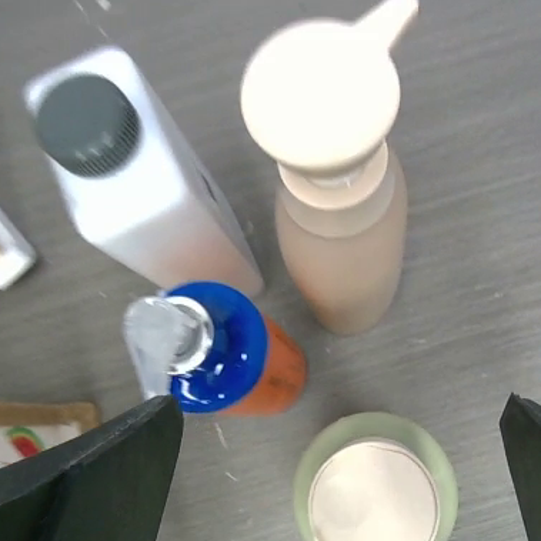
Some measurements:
Depth to the white jug-shaped bottle at (x=321, y=83), please.
A) 28 centimetres B) 10 centimetres C) 17 centimetres
C

Would the tool's pointing direction hit within 3 centimetres of the white jug-shaped bottle at (x=321, y=83)?
A) Yes B) No
B

